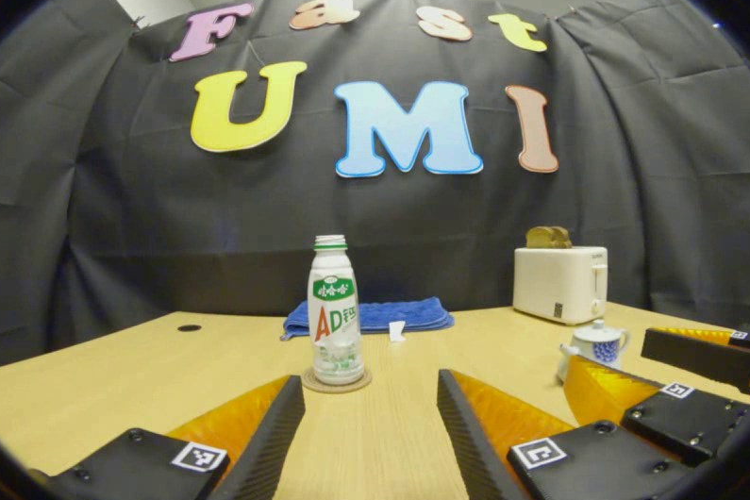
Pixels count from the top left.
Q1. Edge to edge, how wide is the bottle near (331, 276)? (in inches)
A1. 2.4 in

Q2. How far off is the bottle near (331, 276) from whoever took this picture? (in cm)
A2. 35.8 cm

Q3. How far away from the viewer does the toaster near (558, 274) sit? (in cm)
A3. 50.5 cm

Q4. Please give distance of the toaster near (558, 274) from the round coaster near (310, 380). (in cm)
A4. 49.9 cm

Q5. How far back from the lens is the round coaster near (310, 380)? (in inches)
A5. 15.1 in

